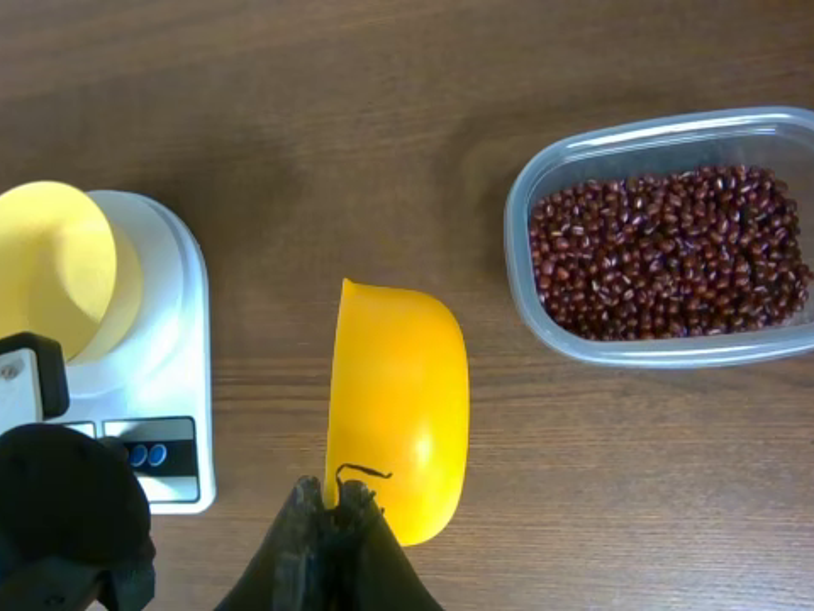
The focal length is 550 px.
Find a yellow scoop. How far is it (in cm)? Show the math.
Pixel: (399, 387)
Opposite edges: (329, 409), (466, 418)
Size in pixels = √((466 - 329)² + (418 - 409)²) = 137 px
Physical size ≈ 2.9 cm
Depth = focal length × physical size / size in pixels = 550 × 2.9 / 137 = 11.6 cm
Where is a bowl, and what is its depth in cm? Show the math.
Pixel: (784, 138)
Opposite edges: (684, 116), (707, 366)
Size in pixels = √((707 - 684)² + (366 - 116)²) = 251 px
Physical size ≈ 12.2 cm
Depth = focal length × physical size / size in pixels = 550 × 12.2 / 251 = 26.7 cm
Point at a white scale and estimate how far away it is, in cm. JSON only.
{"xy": [139, 391], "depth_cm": 36.4}
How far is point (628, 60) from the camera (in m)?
0.357
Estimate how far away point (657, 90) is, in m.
0.349
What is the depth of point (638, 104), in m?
0.350
